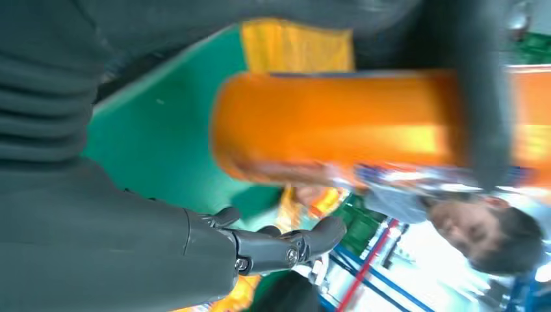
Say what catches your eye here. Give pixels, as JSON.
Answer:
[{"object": "bottle", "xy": [338, 123]}]

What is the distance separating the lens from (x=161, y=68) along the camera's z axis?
1.019 feet
